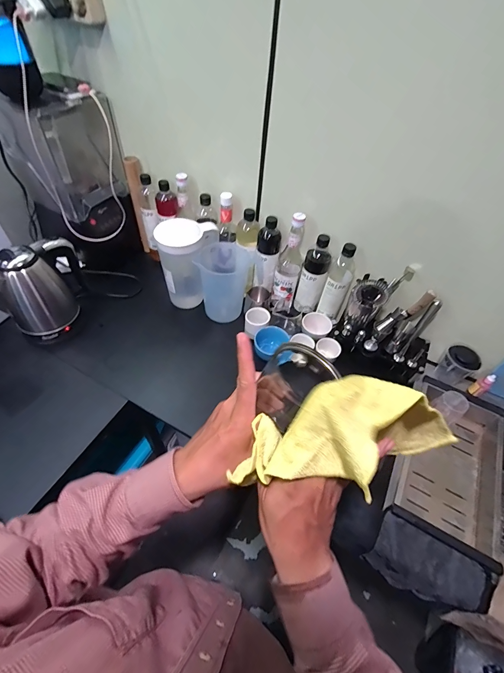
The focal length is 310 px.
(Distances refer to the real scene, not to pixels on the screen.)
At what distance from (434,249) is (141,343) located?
0.79 metres

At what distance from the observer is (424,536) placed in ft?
1.95

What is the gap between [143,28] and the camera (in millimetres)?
688

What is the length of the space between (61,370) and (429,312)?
0.92 metres

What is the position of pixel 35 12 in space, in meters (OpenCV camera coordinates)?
(-0.458, -0.684, 0.647)

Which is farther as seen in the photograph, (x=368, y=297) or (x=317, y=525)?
(x=368, y=297)

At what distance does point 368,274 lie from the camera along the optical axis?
0.78 m

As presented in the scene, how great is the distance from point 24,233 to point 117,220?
303 millimetres

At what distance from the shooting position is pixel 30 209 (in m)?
0.96

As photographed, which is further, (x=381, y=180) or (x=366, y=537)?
(x=381, y=180)

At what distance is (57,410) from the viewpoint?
71.8 centimetres

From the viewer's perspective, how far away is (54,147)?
76.7cm

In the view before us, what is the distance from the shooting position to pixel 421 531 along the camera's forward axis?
0.60 m

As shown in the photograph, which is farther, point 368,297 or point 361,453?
point 368,297

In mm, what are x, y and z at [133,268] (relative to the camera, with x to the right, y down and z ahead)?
(-405, -231, 1042)

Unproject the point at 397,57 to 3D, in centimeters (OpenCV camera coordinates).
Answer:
(28.0, -53.8, 60.0)

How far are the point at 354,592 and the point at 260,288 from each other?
126.7 cm

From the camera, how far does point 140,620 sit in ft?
0.93

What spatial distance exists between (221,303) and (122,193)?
0.46 metres

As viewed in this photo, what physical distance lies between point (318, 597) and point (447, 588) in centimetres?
47.2

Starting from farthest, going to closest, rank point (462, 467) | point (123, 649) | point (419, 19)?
point (462, 467) > point (419, 19) > point (123, 649)

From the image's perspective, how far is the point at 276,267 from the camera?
86.6 centimetres

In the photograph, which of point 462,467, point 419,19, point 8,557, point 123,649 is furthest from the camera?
point 462,467
